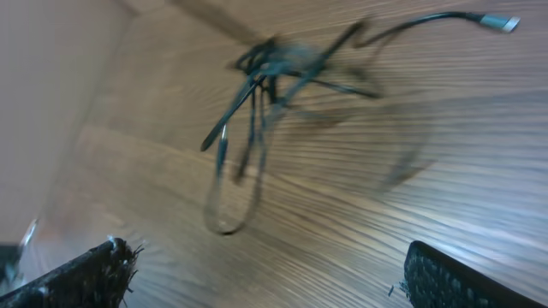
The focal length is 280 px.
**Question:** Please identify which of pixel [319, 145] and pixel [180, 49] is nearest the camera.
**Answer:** Pixel [319, 145]

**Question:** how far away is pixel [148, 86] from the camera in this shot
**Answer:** Around 0.66 m

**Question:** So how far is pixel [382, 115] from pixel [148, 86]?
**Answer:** Around 0.56 m

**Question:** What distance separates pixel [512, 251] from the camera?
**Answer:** Around 0.20 m

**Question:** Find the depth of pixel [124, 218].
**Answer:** Around 0.52 m

